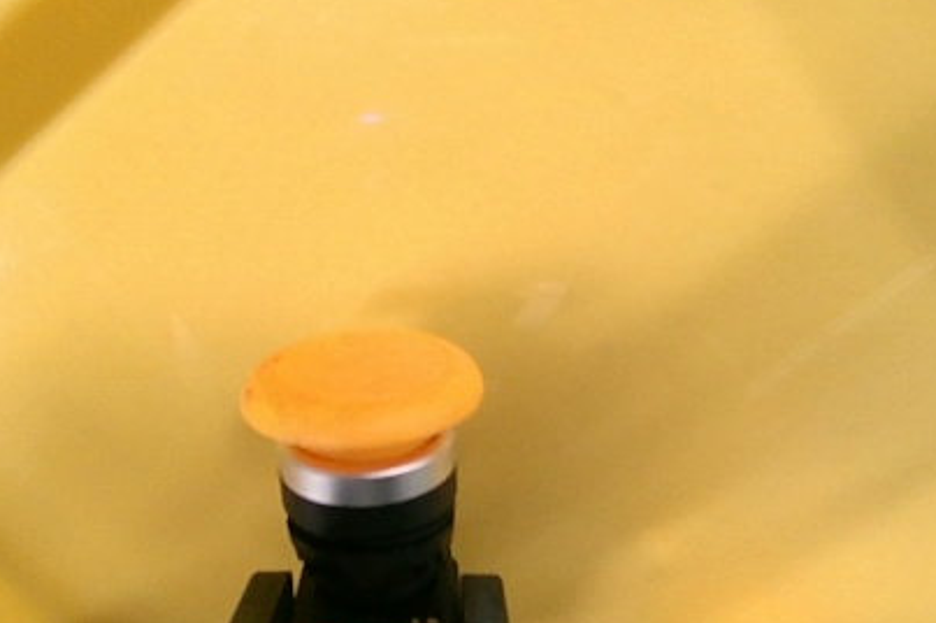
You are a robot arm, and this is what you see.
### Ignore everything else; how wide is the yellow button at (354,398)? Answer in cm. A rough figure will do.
Roughly 4 centimetres.

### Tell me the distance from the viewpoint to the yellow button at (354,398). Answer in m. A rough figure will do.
That's 0.13 metres.

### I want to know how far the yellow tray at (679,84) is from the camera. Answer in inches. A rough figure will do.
The depth is 7 inches.

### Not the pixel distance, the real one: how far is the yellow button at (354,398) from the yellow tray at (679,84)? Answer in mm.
Around 90 millimetres, point to point.

